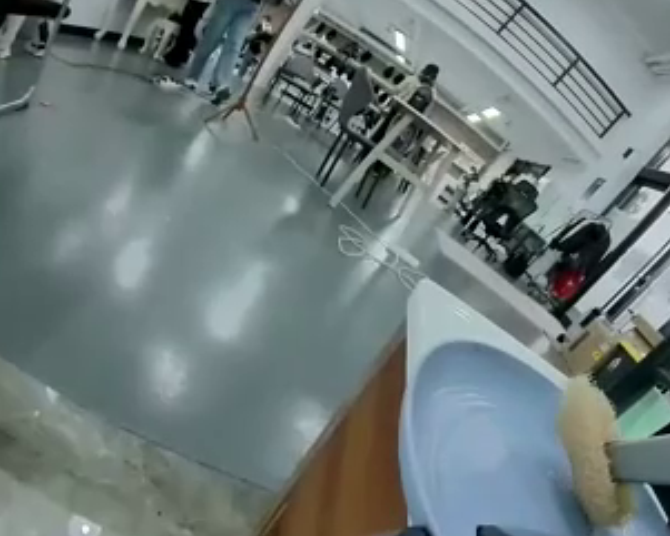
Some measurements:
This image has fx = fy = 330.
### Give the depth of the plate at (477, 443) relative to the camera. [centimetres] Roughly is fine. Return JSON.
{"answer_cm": 16}

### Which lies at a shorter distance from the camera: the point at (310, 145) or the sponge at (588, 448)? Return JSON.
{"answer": "sponge at (588, 448)"}

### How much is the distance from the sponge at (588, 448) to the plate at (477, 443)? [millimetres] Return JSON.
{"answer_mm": 74}

